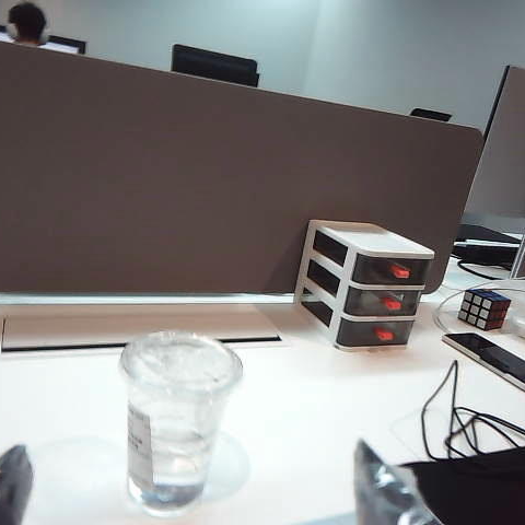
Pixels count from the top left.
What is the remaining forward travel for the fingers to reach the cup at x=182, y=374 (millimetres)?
218 mm

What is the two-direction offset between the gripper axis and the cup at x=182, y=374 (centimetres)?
3.5 cm left, 17.2 cm down

